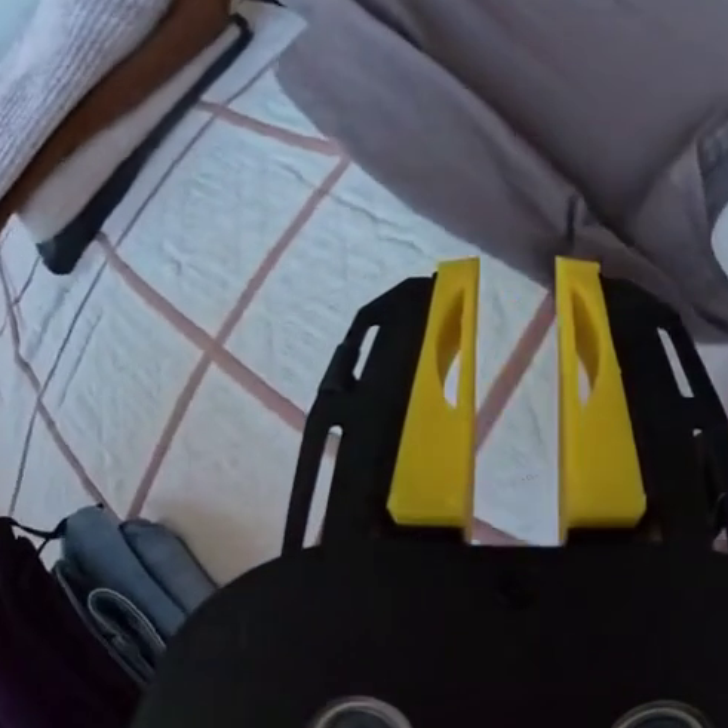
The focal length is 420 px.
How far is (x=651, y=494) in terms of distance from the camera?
0.06m

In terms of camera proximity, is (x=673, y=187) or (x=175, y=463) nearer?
(x=673, y=187)

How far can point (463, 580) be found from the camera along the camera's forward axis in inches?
2.15

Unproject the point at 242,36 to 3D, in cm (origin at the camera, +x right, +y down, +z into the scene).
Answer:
(-20.7, -43.0, 46.7)

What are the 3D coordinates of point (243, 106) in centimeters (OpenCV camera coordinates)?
(-16.3, -29.0, 43.6)

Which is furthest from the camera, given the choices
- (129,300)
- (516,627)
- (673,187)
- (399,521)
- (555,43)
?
(129,300)

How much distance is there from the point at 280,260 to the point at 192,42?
0.34 meters

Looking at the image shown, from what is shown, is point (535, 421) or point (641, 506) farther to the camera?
point (535, 421)

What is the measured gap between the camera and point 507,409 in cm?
27.1

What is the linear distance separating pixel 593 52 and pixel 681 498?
404 mm

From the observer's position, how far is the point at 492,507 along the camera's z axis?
26.6 cm

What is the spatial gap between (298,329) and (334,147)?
0.580 ft

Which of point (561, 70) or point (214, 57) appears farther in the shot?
point (214, 57)

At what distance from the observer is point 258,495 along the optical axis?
1.076ft

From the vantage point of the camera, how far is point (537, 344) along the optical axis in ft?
0.88

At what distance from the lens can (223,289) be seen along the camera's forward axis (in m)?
0.38

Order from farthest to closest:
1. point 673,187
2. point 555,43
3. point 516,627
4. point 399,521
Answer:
point 555,43, point 673,187, point 399,521, point 516,627

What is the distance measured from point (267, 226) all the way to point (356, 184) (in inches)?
3.63

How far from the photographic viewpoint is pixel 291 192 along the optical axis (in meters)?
0.37

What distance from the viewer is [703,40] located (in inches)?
8.78

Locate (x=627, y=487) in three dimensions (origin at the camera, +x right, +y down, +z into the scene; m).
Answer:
(0.043, 0.024, 0.061)

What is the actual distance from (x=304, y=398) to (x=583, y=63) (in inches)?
14.96

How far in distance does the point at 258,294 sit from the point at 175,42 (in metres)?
0.36
